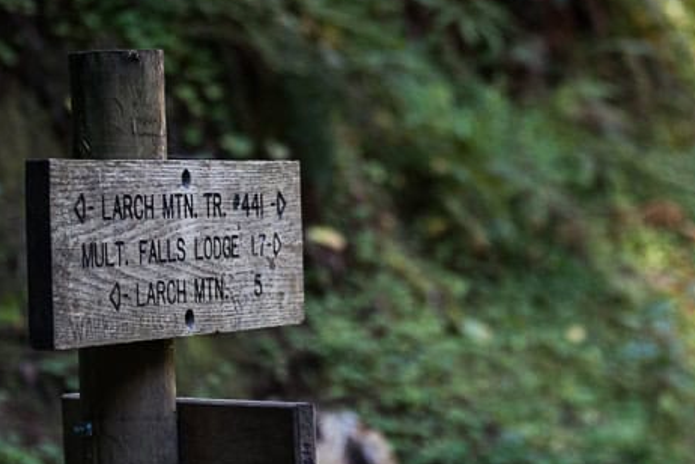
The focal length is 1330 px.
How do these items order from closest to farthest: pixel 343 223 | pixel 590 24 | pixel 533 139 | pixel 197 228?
pixel 197 228, pixel 343 223, pixel 533 139, pixel 590 24

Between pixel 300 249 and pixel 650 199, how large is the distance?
7997 millimetres

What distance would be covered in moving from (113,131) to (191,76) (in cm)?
481

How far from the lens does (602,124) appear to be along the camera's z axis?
10894 mm

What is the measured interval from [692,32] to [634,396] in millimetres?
6863

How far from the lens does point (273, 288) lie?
2779 mm

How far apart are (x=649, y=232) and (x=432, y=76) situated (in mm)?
2020

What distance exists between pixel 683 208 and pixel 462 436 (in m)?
4.16

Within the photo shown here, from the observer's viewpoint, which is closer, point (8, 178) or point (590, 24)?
point (8, 178)

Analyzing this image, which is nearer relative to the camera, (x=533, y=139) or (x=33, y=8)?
(x=33, y=8)

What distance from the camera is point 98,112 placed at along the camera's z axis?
264cm

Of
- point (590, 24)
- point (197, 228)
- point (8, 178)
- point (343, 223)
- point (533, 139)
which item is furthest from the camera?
point (590, 24)

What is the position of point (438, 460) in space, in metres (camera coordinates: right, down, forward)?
(0.46, 1.15, 6.73)

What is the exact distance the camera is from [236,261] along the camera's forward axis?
271 centimetres

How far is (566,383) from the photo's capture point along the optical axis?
7.83m

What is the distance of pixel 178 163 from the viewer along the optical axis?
8.53 ft

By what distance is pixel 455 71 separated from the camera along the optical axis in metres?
10.4

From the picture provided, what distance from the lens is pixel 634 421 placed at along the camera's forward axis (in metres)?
7.57

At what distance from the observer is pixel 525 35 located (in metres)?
11.4

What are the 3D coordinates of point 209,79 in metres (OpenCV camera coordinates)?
(-0.75, -0.84, 7.48)

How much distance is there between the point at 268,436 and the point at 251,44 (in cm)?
537

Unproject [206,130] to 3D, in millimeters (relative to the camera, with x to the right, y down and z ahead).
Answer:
(-768, -559, 7475)

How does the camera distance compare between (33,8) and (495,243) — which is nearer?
(33,8)
